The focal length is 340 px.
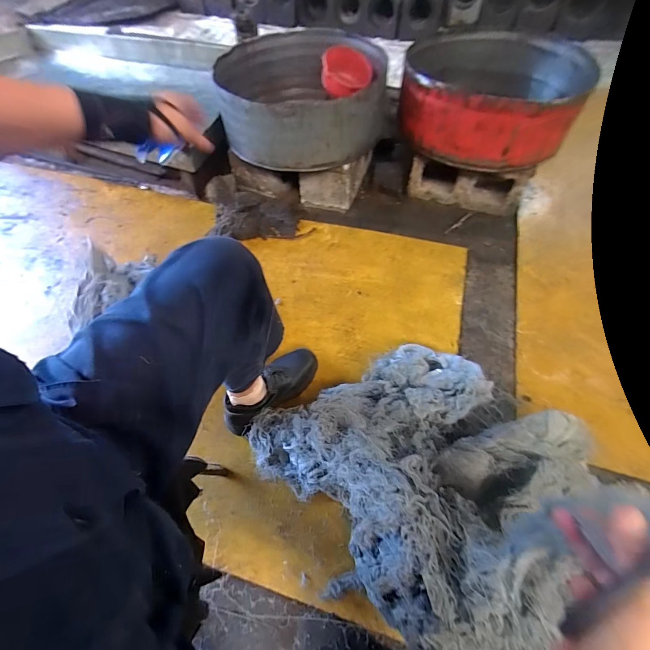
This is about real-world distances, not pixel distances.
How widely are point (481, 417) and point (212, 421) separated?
0.623 metres

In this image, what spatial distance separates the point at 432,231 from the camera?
1145mm

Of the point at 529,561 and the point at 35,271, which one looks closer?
the point at 529,561

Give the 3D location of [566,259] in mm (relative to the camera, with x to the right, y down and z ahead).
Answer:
(753, -204, 1053)

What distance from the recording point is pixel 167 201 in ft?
4.189

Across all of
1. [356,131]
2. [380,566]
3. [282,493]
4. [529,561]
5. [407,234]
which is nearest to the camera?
[529,561]

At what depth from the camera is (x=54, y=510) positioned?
20.9 centimetres

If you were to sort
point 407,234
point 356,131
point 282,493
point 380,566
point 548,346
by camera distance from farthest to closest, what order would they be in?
point 407,234, point 356,131, point 548,346, point 282,493, point 380,566

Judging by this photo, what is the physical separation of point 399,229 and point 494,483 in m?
0.837

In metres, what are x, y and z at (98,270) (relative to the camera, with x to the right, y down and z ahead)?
(-0.548, -0.132, 0.818)

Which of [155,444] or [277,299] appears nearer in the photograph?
[155,444]

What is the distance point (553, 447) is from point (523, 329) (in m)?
0.405

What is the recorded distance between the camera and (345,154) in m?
1.054

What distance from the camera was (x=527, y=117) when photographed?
35.54 inches

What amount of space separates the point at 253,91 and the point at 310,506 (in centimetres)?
141.6

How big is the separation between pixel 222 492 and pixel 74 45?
7.738ft

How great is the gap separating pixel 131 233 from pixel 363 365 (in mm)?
934

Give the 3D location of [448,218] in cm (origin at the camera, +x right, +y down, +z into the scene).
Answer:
(43.1, -37.2, 117.8)

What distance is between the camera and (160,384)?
417 mm

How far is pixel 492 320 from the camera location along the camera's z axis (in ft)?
3.121

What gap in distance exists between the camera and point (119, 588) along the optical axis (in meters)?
0.212

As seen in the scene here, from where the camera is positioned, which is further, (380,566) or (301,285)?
(301,285)

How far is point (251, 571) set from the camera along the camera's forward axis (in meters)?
0.658
